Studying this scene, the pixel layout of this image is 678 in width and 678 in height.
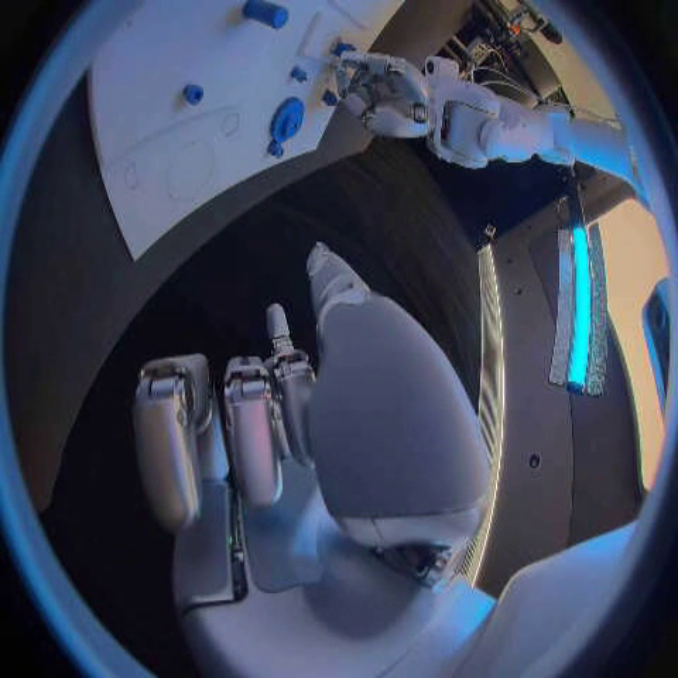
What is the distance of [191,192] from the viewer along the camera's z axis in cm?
17.1

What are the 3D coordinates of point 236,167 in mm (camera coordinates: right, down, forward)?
(-140, -199, 212)

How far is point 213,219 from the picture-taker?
26.7 centimetres

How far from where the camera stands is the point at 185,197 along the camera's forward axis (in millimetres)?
167

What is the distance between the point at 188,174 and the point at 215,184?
5.7 centimetres

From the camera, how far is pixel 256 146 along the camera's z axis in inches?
8.32

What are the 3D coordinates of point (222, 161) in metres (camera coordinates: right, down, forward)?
(-0.144, -0.184, 0.181)

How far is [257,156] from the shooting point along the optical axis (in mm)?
231

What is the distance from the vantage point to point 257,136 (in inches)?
7.75

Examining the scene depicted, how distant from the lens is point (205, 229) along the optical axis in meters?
0.261

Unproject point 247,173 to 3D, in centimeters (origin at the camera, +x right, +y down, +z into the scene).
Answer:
(-13.8, -21.3, 24.4)

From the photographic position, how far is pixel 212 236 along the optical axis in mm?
286

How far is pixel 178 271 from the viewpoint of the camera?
24.5cm
